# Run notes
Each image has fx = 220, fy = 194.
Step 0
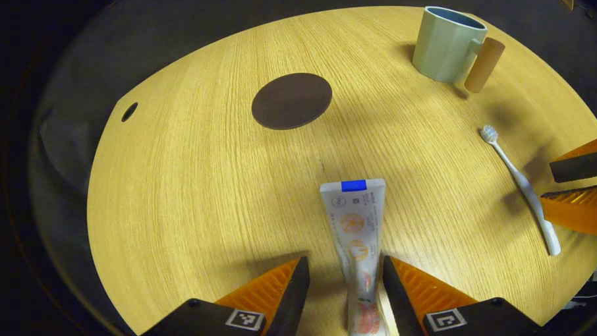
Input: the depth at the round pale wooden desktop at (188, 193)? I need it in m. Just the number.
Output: 0.220
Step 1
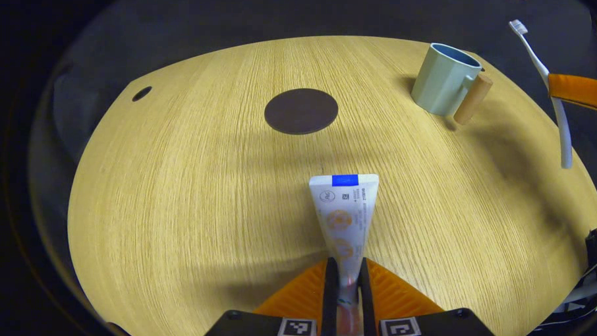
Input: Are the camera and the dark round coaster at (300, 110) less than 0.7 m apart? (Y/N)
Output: Y
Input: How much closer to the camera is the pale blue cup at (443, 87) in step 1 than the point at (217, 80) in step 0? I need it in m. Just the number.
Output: 0.064
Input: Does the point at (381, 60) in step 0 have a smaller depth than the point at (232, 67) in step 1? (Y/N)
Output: Y
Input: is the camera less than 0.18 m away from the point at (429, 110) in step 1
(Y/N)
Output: N
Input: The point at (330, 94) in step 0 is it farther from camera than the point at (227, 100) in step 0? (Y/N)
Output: N
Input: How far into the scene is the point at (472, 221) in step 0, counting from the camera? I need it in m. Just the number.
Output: 0.133
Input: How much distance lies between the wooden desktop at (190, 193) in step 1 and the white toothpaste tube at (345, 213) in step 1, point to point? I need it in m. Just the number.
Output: 0.203
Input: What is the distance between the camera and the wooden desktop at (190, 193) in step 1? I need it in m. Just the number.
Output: 0.236
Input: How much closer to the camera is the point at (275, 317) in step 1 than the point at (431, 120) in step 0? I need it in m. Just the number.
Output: 0.114
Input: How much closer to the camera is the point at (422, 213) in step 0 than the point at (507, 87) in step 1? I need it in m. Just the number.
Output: 0.181
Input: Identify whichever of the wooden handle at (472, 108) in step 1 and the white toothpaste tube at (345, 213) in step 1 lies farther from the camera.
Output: wooden handle
